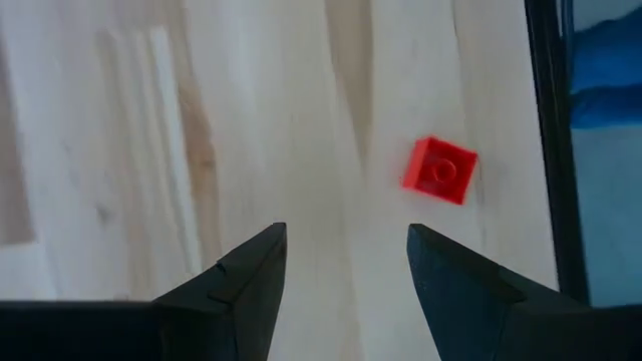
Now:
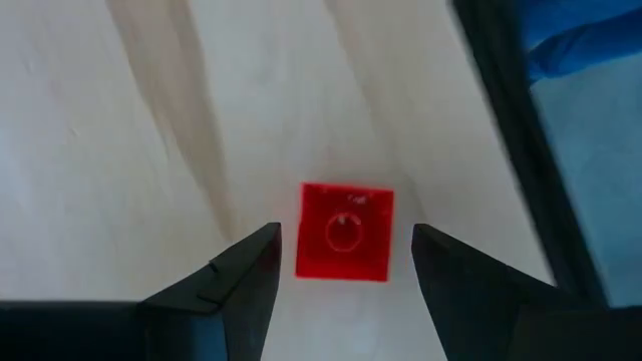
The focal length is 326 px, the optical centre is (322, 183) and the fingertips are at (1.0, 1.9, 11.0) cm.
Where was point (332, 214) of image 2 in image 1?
[440, 159]
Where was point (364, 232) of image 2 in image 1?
[456, 174]
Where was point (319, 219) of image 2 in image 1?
[433, 160]
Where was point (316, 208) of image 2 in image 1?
[433, 153]
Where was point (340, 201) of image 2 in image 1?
[447, 153]
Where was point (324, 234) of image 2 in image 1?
[433, 169]
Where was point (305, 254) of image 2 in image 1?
[420, 178]
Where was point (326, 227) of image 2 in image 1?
[435, 165]
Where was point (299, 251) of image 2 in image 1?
[419, 175]
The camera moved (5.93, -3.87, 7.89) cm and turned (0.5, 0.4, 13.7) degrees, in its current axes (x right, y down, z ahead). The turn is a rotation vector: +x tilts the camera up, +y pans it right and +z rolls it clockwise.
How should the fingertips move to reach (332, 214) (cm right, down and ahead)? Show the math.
In image 1: (440, 159)
Lens distortion: small
With the camera's turn undone = (440, 159) rotated by (-0.5, -0.4, -13.7) degrees = (429, 135)
Disparity in x = 429 - 332 = 97 px
Pixels from centre = 429 - 322 = 107 px
Depth = (focal length * move right - pixels from centre * move ahead) / disparity = (326 * 5.93 - 107 * 7.89) / 97 = (1933.18 - 844.23) / 97 = 1088.95 / 97 = 11.2 cm
Right of the camera = (x - centre x) * depth / focal length = (332 - 322) * 11.2 / 326 = 0.3 cm
Down from the camera = (y - centre y) * depth / focal length = (214 - 183) * 11.2 / 326 = 1.1 cm
Offset = (right, down, depth) - fingertips = (0.3, 1.1, 11.2) - (1.0, 1.9, 11.0) = (-0.7, -0.8, 0.2) cm
Would closing now pinch that exact spot? maybe
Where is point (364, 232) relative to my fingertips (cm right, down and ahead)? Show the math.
In image 1: (456, 174)
Lens distortion: small
With the camera's turn undone = (456, 174) rotated by (-0.5, -0.4, -13.7) degrees = (448, 146)
Disparity in y = 146 - 232 = -86 px
Pixels from centre = 146 - 183 = -37 px
Depth = (focal length * move down - pixels from centre * move ahead) / disparity = (326 * (-3.87) - (-37) * 7.89) / (-86) = (-1261.62 - (-291.93)) / (-86) = -969.69 / (-86) = 11.3 cm
Right of the camera = (x - centre x) * depth / focal length = (364 - 322) * 11.3 / 326 = 1.5 cm
Down from the camera = (y - centre y) * depth / focal length = (232 - 183) * 11.3 / 326 = 1.7 cm
Offset = (right, down, depth) - fingertips = (1.5, 1.7, 11.3) - (1.0, 1.9, 11.0) = (0.5, -0.2, 0.3) cm
Would closing now pinch that exact spot? yes
